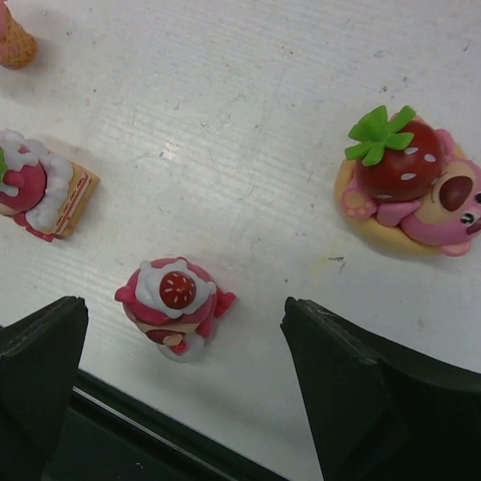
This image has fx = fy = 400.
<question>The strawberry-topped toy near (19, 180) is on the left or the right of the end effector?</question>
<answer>Left</answer>
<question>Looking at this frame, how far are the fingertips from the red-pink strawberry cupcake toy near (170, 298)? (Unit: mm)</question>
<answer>~13 millimetres</answer>
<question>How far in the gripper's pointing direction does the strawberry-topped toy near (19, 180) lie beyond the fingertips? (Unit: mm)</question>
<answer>~45 millimetres</answer>
